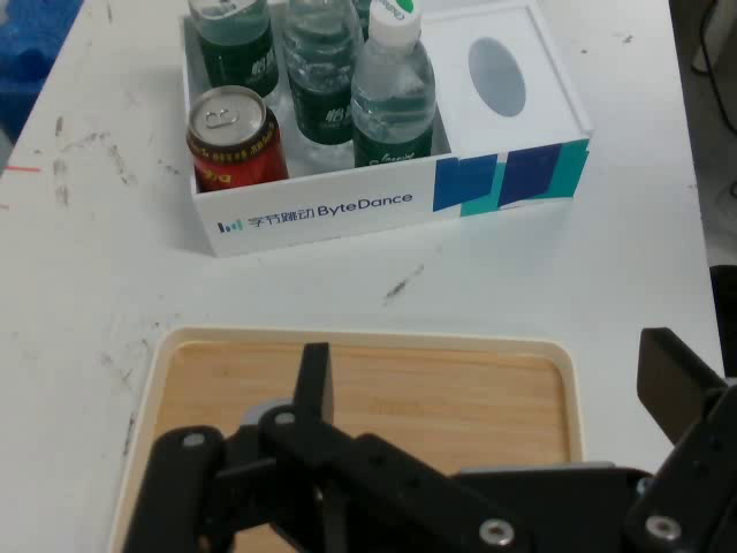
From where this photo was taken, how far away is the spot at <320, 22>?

18.8 inches

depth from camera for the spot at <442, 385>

19.4 inches

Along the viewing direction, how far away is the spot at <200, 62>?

23.2 inches

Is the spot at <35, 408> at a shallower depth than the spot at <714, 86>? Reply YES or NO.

YES

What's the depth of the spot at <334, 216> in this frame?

21.2 inches

